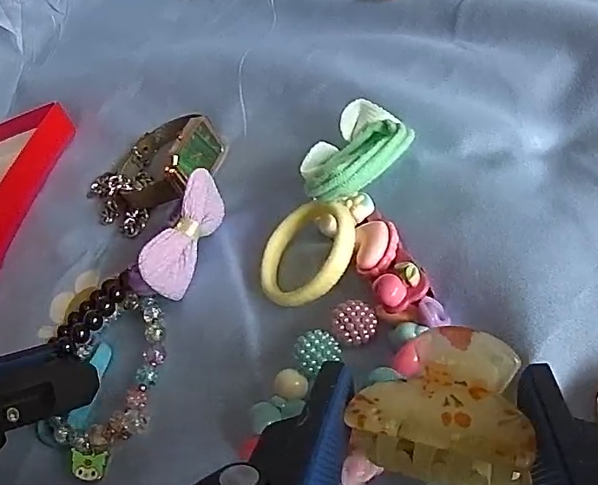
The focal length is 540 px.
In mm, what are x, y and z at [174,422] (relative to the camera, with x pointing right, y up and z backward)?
(-42, -57, -164)

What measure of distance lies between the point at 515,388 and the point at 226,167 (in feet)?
0.561

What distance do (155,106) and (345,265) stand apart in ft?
0.658

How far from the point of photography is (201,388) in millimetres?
169

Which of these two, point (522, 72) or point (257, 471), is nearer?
point (257, 471)

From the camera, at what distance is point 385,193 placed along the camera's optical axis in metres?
0.188

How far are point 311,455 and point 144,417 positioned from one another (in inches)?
3.98

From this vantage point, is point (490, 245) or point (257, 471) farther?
point (490, 245)

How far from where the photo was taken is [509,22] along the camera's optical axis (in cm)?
20.8

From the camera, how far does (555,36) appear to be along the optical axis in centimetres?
19.2

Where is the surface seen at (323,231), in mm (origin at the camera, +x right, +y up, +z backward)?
(8, 4, -185)

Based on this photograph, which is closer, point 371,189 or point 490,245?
point 490,245

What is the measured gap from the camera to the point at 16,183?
316 mm

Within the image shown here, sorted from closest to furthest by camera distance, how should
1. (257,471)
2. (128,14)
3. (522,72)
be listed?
(257,471) < (522,72) < (128,14)

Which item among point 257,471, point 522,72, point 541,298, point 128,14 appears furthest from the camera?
point 128,14

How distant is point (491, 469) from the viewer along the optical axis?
9.6 cm

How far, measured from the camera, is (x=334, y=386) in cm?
11.1

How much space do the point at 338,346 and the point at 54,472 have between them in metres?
0.120

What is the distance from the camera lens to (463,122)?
19.2 centimetres

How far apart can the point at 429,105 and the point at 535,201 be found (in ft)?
0.219

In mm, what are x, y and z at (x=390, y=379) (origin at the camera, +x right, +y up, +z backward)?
(21, -32, -122)

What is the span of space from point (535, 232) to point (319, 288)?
6.7 centimetres

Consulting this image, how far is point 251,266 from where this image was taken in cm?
19.4
